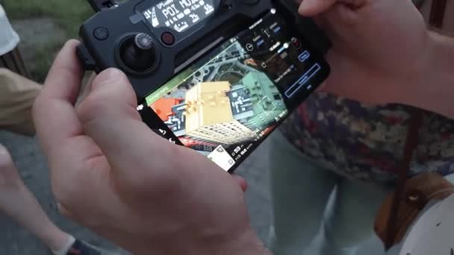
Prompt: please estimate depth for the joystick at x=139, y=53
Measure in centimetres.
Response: about 47.7 cm

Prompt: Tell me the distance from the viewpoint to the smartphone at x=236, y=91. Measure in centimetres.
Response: about 51.4 cm

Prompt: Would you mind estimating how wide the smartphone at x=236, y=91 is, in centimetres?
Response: about 7.7 cm

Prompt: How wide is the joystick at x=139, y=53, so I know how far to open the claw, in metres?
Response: about 0.028 m

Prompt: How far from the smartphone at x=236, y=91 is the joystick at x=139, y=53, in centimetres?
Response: about 8.1 cm

